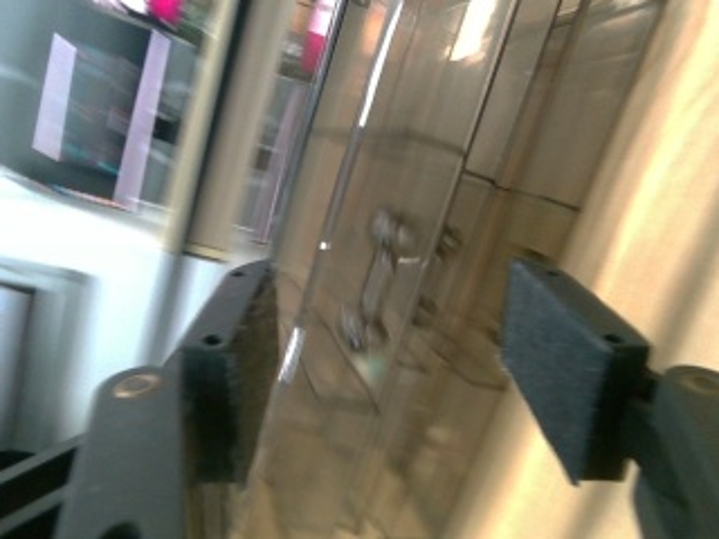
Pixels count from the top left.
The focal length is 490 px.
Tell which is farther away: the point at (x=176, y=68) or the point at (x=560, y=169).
point at (x=176, y=68)

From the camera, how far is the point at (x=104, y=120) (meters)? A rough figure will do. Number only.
1.6

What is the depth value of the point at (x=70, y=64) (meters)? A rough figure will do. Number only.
1.5

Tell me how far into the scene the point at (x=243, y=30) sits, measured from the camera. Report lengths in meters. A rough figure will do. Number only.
1.0

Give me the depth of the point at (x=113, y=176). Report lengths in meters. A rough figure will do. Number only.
1.7

